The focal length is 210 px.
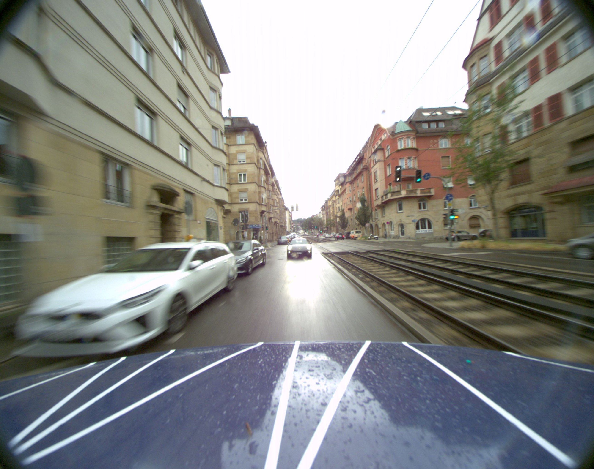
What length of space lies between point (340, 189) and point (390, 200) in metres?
46.0

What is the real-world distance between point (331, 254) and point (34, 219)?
14.9 meters

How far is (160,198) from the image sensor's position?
35.2 feet

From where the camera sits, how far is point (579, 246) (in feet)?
28.7

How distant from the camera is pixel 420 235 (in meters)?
34.1

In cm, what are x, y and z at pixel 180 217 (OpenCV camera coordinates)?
(-647, -106, 1145)

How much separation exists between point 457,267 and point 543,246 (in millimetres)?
7580

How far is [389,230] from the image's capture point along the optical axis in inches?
1497

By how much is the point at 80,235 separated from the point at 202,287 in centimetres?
518

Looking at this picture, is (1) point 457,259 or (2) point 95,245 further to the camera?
(1) point 457,259

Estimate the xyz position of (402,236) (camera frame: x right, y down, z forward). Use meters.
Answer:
(17.52, -0.09, 35.07)

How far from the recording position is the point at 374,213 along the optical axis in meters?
45.6

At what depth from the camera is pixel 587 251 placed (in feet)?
28.0

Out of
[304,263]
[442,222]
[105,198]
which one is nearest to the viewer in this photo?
[105,198]

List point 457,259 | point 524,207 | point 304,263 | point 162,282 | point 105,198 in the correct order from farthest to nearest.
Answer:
point 524,207 > point 304,263 > point 457,259 > point 105,198 > point 162,282

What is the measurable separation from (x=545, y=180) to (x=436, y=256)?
30.8 ft

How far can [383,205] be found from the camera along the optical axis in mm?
40412

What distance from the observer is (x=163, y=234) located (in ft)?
35.5

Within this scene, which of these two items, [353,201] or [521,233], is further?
[353,201]

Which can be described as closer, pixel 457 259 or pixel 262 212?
pixel 457 259

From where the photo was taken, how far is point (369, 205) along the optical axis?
161ft

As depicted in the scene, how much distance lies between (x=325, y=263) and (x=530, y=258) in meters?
10.1

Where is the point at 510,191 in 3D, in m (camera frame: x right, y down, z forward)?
(16.25, -3.45, 15.96)
